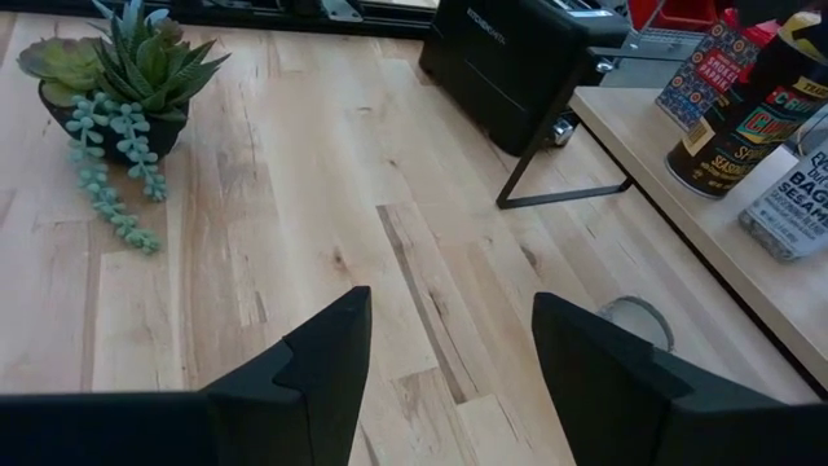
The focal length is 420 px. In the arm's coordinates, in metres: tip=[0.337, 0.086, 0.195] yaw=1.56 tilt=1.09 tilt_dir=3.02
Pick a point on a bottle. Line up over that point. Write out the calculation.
Bottle: at (778, 95)
Going straight down, the gripper lands: below the picture
Gap right in the picture ≈ 0.200 m
Gap up in the picture ≈ 0.159 m
Picture right, in the arm's axes = (cos(yaw), sin(yaw)) = (cos(1.56), sin(1.56)) = (0.011, 1.000)
Picture up, in the arm's axes = (-sin(yaw), cos(yaw)) = (-1.000, 0.011)
Move = gap right × picture right + gap up × picture up = 0.200 × (0.011, 1.000) + 0.159 × (-1.000, 0.011) = (-0.157, 0.202) m
Target = tip + move = (0.337, 0.086) + (-0.157, 0.202) = (0.180, 0.288) m
Length of the move = √((-0.157)² + 0.202²) = 0.256 m
Lined up to begin with (within 0.02 m)? 0.256 ≥ 0.02, so no
